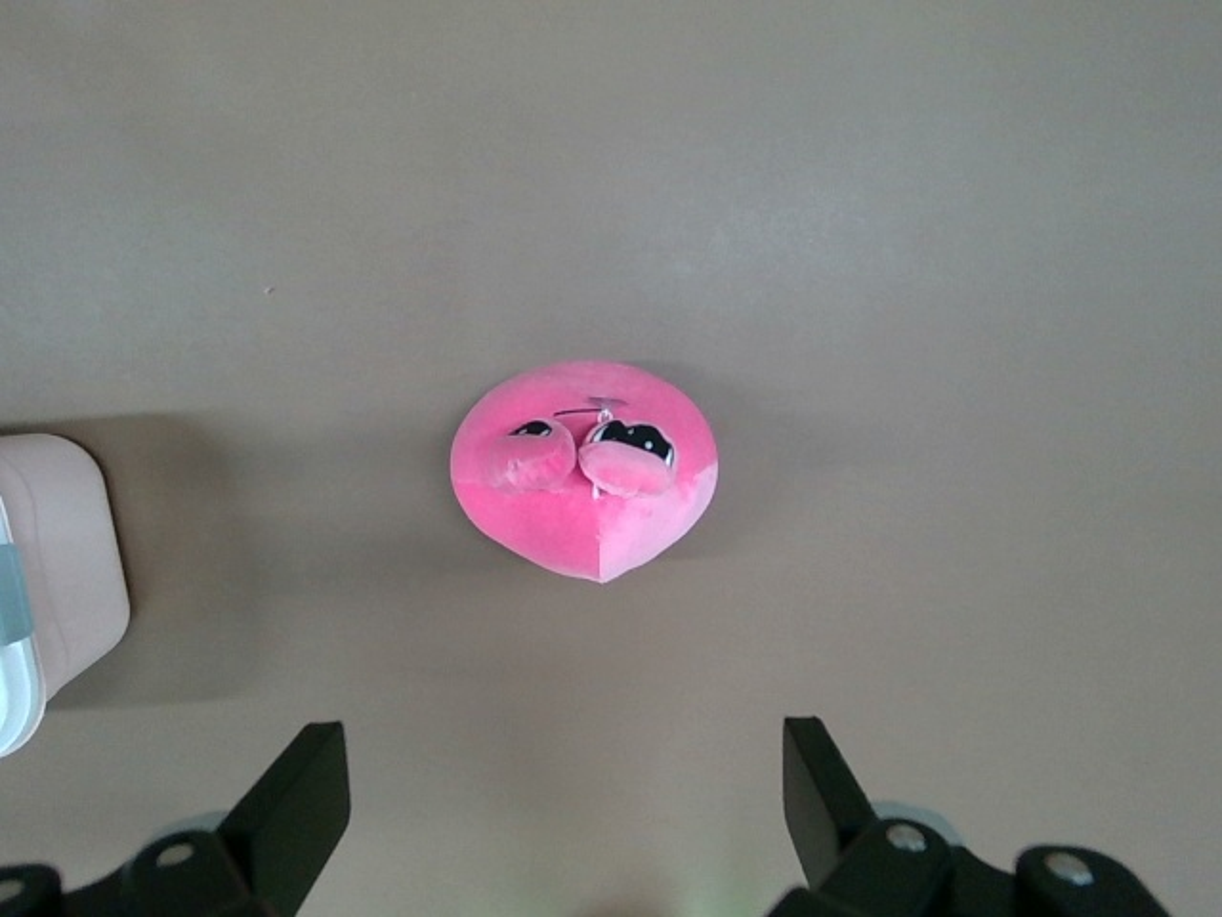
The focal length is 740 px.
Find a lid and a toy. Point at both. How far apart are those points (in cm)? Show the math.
Lid: pixel (23, 658), depth ≈ 47.7 cm
Toy: pixel (583, 463), depth ≈ 42.8 cm
Difference across the image ≈ 38.9 cm
Depth difference = 47.7 - 42.8 = 4.9 cm
Straight-line distance = √(difference across the image² + depth difference²) = √(38.9² + 4.9²) = 39.2 cm
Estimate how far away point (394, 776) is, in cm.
66.3
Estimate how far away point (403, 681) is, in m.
0.644
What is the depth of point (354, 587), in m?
0.628
